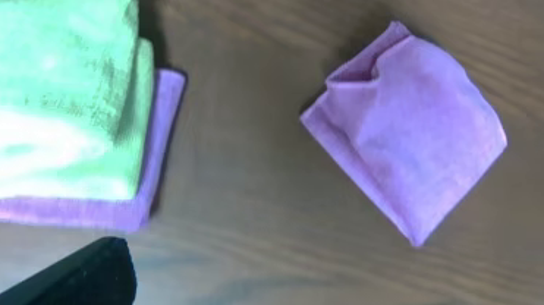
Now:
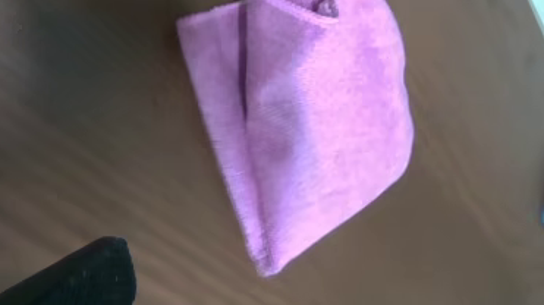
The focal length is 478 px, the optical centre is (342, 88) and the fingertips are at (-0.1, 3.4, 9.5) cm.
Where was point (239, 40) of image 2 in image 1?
[337, 112]
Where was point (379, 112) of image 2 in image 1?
[454, 114]
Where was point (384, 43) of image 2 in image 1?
[431, 68]
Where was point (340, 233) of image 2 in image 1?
[472, 200]
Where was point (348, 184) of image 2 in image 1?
[450, 170]
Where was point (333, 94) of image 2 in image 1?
[413, 116]
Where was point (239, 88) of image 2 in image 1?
[347, 140]
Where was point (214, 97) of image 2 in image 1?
[338, 151]
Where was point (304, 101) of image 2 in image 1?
[391, 131]
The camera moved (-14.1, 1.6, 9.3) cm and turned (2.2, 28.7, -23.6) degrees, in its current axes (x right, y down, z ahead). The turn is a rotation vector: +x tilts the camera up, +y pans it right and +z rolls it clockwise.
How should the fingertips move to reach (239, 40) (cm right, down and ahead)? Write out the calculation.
Same point in image 1: (337, 112)
Lens distortion: small
Corrected for the turn = (337, 112) rotated by (-2.2, -28.7, 23.6) degrees = (66, 76)
Disparity in x = 66 - 239 = -173 px
Pixels from centre = 66 - 342 = -276 px
Depth = (focal length * move right - pixels from centre * move ahead) / disparity = (478 * (-14.1) - (-276) * 9.3) / (-173) = (-6739.8 - (-2566.8)) / (-173) = -4173 / (-173) = 24.1 cm
Right of the camera = (x - centre x) * depth / focal length = (239 - 342) * 24.1 / 478 = -5.2 cm
Down from the camera = (y - centre y) * depth / focal length = (40 - 88) * 24.1 / 478 = -2.4 cm
From the fingertips = (right, down, depth) - fingertips = (-5.2, -2.4, 24.1) - (-0.1, 3.4, 9.5) = (-5.1, -5.8, 14.6) cm
If I closed now, would that point be between the fingertips? no
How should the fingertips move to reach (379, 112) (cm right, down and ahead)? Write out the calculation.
Same point in image 1: (454, 114)
Lens distortion: small
Corrected for the turn = (454, 114) rotated by (-2.2, -28.7, 23.6) degrees = (192, 126)
Disparity in x = 192 - 379 = -187 px
Pixels from centre = 192 - 342 = -150 px
Depth = (focal length * move right - pixels from centre * move ahead) / disparity = (478 * (-14.1) - (-150) * 9.3) / (-187) = (-6739.8 - (-1395)) / (-187) = -5344.8 / (-187) = 28.6 cm
Right of the camera = (x - centre x) * depth / focal length = (379 - 342) * 28.6 / 478 = 2.2 cm
Down from the camera = (y - centre y) * depth / focal length = (112 - 88) * 28.6 / 478 = 1.4 cm
From the fingertips = (right, down, depth) - fingertips = (2.2, 1.4, 28.6) - (-0.1, 3.4, 9.5) = (2.3, -2.0, 19.1) cm
If I closed now, would that point be between the fingertips? no
